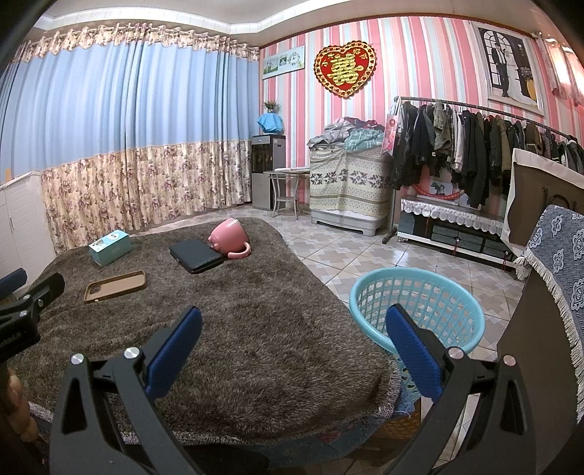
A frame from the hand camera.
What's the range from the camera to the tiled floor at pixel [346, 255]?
168 centimetres

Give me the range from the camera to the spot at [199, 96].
223 centimetres

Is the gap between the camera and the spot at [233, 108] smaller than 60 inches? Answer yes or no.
no

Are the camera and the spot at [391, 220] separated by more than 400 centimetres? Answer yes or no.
no

